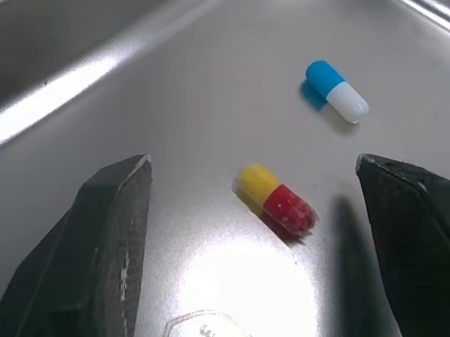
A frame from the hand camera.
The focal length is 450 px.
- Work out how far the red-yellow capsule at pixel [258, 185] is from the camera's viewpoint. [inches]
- 3.9 in.
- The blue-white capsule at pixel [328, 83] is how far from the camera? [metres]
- Looks like 0.117 m.
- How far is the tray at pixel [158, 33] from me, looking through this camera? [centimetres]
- Close to 13.7 cm.
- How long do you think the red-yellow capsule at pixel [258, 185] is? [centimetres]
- I'd guess 2.0 cm.
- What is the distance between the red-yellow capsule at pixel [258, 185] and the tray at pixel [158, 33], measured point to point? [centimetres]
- Estimated: 6.3 cm.
